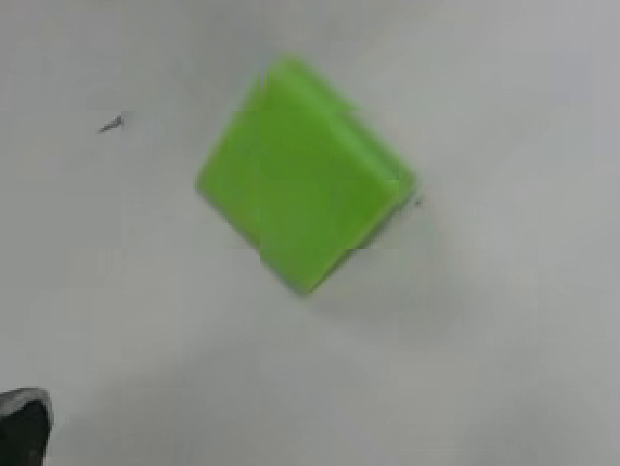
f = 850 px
The green block sits 0.143 m from the camera.
The width of the green block is 0.032 m.
